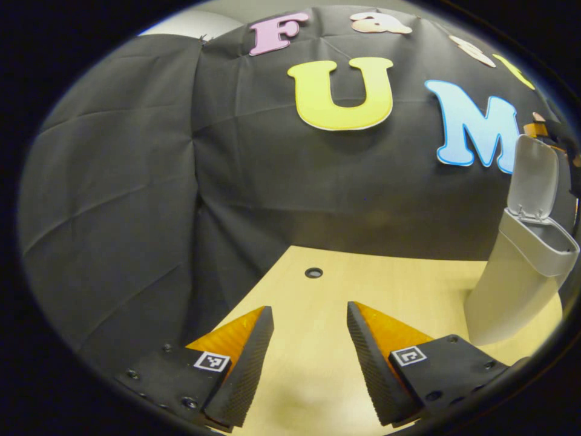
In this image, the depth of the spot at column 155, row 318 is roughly 58.1 cm.
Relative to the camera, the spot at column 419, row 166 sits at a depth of 47.9 cm.
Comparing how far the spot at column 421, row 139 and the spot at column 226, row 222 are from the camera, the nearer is the spot at column 421, row 139.
